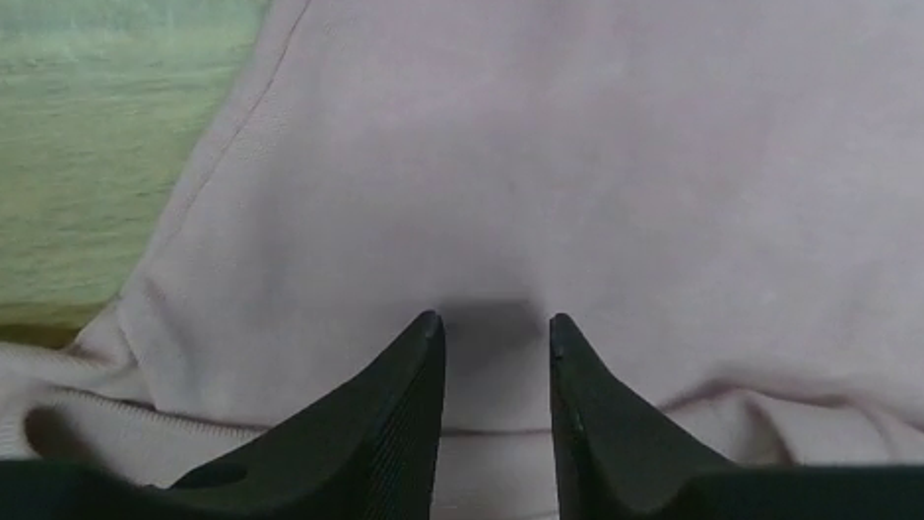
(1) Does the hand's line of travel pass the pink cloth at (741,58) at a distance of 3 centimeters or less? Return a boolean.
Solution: False
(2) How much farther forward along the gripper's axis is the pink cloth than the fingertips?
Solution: Looks like 4.2 centimeters.
